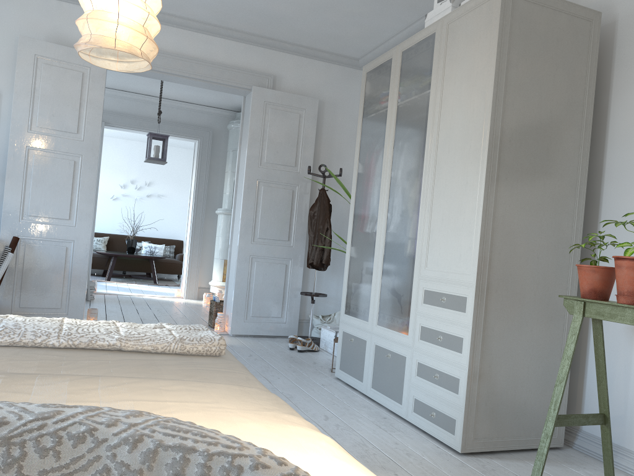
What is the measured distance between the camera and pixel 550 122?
263 centimetres

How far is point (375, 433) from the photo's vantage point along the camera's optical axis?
2.70 metres

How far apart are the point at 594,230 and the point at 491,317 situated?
0.79 metres

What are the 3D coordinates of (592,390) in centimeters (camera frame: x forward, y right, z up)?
(274, 138, -71)

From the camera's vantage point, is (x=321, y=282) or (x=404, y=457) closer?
(x=404, y=457)

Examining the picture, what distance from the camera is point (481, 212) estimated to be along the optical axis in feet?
8.21

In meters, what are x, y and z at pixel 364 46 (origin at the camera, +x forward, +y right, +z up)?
(5.16, 0.45, 1.89)

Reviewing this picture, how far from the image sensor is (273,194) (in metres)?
5.23

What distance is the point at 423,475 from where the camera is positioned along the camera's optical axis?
2.23 metres

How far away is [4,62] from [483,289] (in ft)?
13.7

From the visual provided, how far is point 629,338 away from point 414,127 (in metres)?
3.53

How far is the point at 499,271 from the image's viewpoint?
2549 millimetres

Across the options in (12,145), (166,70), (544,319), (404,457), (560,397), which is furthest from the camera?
(166,70)

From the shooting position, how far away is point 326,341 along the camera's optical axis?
4.82 m

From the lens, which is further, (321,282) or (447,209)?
(321,282)

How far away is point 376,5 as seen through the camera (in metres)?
4.30

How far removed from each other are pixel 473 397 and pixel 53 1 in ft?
14.7

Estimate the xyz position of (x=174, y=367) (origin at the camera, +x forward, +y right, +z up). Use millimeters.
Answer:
(1379, -359, -299)

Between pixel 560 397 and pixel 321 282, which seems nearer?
pixel 560 397

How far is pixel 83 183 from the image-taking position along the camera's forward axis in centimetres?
460

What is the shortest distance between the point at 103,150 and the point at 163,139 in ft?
18.7

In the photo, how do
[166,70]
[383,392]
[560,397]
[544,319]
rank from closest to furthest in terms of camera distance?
1. [560,397]
2. [544,319]
3. [383,392]
4. [166,70]

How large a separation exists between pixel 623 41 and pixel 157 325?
2616 millimetres
